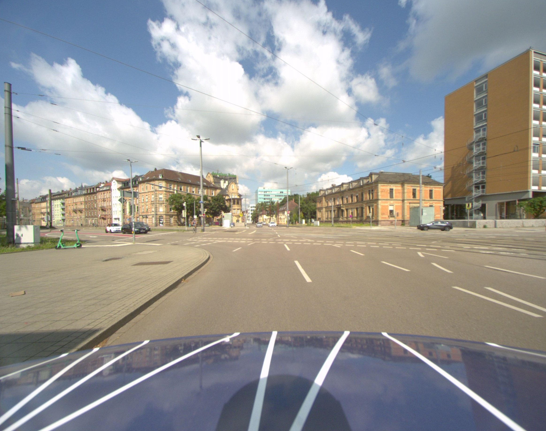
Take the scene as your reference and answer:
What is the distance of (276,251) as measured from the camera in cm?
1164

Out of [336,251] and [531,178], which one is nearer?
[336,251]

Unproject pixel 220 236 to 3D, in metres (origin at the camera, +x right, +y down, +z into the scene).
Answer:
(-5.79, 2.39, 23.54)

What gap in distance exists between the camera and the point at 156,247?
15274 mm

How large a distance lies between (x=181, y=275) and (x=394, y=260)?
801 centimetres

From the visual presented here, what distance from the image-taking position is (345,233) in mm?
25975

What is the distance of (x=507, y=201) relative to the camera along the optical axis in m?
55.0

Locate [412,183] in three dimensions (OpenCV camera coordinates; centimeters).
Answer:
(3452, -775, 5299)

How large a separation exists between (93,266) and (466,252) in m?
17.1

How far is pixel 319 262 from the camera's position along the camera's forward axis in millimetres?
8346

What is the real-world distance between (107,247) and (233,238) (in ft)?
32.5

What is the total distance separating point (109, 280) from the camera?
619 centimetres

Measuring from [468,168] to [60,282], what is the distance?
79.7 meters

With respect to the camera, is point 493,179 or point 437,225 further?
point 493,179

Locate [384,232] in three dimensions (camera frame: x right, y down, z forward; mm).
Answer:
(13485, 2147, 25525)

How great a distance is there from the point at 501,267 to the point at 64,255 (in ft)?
64.2

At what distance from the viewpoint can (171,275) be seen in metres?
6.52

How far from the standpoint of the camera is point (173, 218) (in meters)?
71.6

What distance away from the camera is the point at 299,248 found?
12.7 meters

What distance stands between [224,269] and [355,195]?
200ft

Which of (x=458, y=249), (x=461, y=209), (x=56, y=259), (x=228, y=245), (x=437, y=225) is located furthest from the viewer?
(x=461, y=209)

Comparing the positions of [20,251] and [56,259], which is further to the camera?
[20,251]

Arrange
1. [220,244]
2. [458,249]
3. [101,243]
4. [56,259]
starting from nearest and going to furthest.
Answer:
[56,259] → [458,249] → [220,244] → [101,243]
